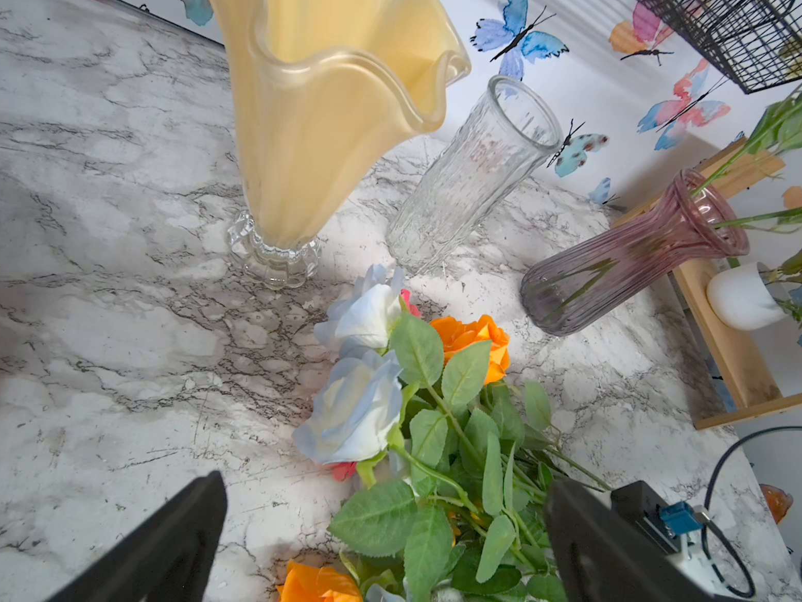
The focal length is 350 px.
Query: Up or down in my own frame, to aim at the orange rose at (312, 583)?
Result: Down.
Query: What forward advance puts the fingertips level with the pale blue-white rose at (364, 315)? Measure in cm.
Result: 16.1 cm.
Query: What about the pale-blue-white rose at (343, 433), within 20 cm of the jaw tips? Answer yes or no.
Result: Yes.
Query: Question for the scene: gripper goes 20 cm ahead in its facing direction — is the purple vase at (576, 285) still beyond it? Answer yes or no.
Result: Yes.
Query: How far in front of the tool tip does the orange rose at (312, 583) sit along the tool axis, ignoring sideways offset? Measure in cm.
Result: 5.6 cm.
Query: Please say if the pale blue-white rose at (364, 315) is on the left or right of the tool.
Result: Left.
